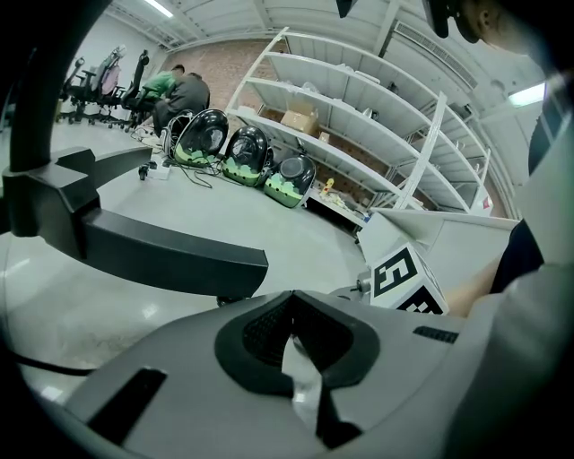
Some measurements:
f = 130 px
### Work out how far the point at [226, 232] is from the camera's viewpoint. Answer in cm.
The distance between the lens and the point at [226, 232] is 34.1 cm.

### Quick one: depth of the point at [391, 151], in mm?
The depth of the point at [391, 151] is 1125 mm.

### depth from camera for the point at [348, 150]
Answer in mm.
The point at [348, 150] appears at a camera distance of 1566 mm.

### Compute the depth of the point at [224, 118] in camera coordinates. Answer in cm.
Looking through the camera, the point at [224, 118] is about 67.0 cm away.

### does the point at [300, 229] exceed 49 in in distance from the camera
no

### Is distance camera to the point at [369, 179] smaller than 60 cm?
no

